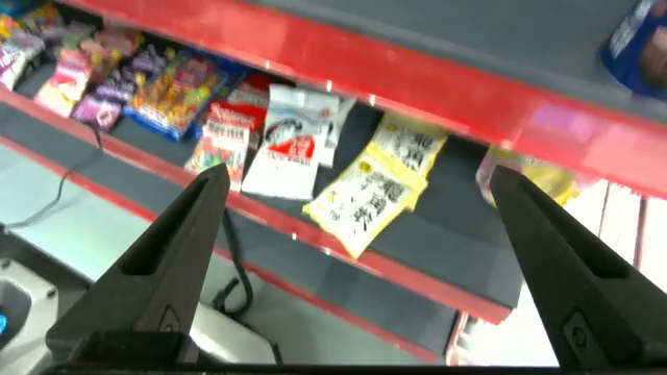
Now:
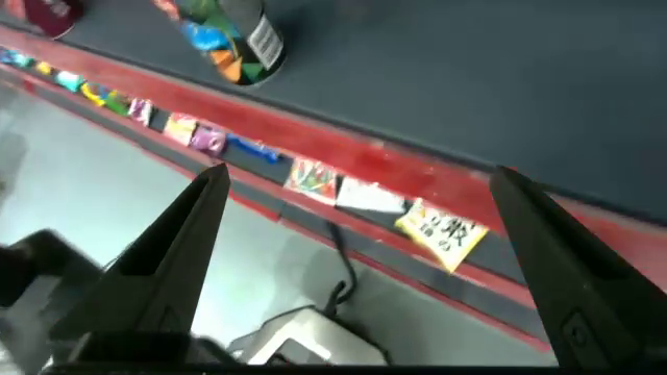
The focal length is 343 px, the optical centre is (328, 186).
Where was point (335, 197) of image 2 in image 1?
[241, 180]
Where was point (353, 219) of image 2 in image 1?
[262, 207]
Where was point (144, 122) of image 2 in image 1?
[7, 85]
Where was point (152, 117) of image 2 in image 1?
[22, 79]
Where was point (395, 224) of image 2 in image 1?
[302, 211]
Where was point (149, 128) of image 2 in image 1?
[15, 93]
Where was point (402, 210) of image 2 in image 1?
[310, 197]
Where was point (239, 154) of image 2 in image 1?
[133, 130]
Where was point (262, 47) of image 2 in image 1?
out of view
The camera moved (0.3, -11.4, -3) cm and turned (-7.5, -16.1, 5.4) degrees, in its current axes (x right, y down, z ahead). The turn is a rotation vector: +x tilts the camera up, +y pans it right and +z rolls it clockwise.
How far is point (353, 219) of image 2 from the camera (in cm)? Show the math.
In image 1: (262, 207)
Lens distortion: small
Corrected for the turn = (262, 207) rotated by (7.5, 16.1, -5.4) degrees = (359, 163)
Shift in y = 163 - 219 = -56 px
Pixels from centre = 163 - 186 = -23 px
Depth = (focal length × move down - pixels from centre × move ahead) / shift = (343 × (-11.4) - (-23) × (-3)) / (-56) = (-3910.2 - 69) / (-56) = -3979.2 / (-56) = 71.1 cm
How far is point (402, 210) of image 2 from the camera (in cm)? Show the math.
In image 1: (310, 197)
Lens distortion: small
Corrected for the turn = (310, 197) rotated by (7.5, 16.1, -5.4) degrees = (407, 148)
Shift in y = 148 - 210 = -62 px
Pixels from centre = 148 - 186 = -38 px
Depth = (focal length × move down - pixels from centre × move ahead) / shift = (343 × (-11.4) - (-38) × (-3)) / (-62) = (-3910.2 - 114) / (-62) = -4024.2 / (-62) = 64.9 cm
